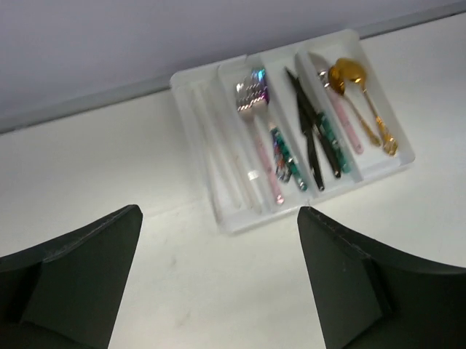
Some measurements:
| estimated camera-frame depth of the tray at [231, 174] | 18.6in |
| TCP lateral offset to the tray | 0.3in to the right |
